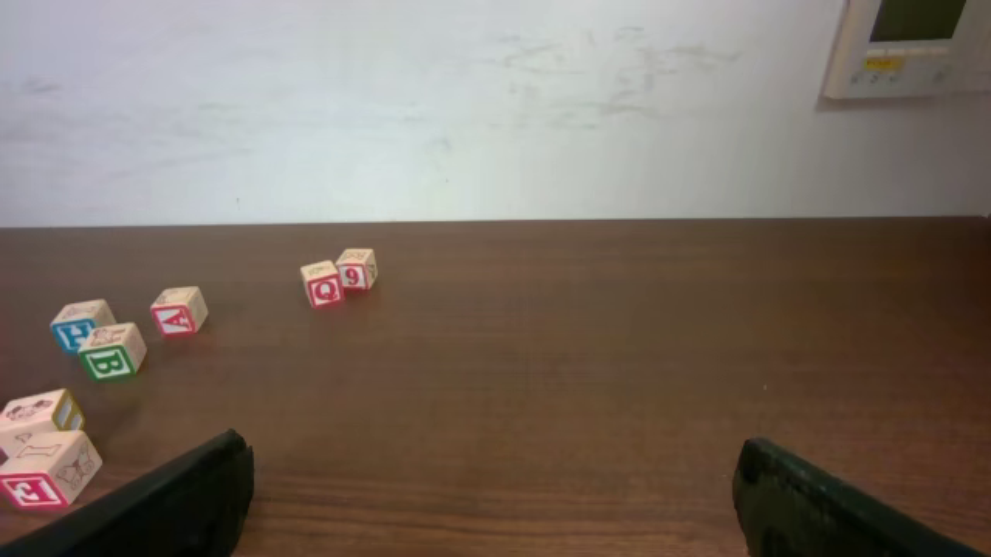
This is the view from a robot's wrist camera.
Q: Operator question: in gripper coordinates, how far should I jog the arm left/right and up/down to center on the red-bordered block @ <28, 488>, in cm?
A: In the gripper frame, pointing the fingers straight at the red-bordered block @ <28, 488> calls for a shift of 25.5 cm left and 14.8 cm down.
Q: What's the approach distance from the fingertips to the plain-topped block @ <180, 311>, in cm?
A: Projected onto the approach axis, the distance from the fingertips to the plain-topped block @ <180, 311> comes to 29.7 cm.
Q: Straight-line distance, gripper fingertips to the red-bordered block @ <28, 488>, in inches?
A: The gap between the jaw tips and the red-bordered block @ <28, 488> is about 12.7 in.
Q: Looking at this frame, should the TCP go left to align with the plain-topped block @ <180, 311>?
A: yes
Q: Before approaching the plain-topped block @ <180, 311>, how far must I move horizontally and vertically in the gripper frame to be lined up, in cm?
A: In the gripper's frame, pointing the fingers straight at the plain-topped block @ <180, 311> calls for a shift of 26.4 cm left and 13.0 cm down.
